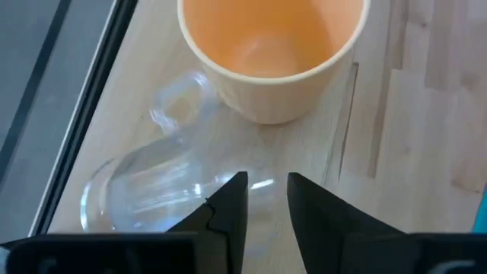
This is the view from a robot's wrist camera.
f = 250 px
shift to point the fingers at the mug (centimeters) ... 1 right and 6 up
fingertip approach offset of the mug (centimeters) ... 9
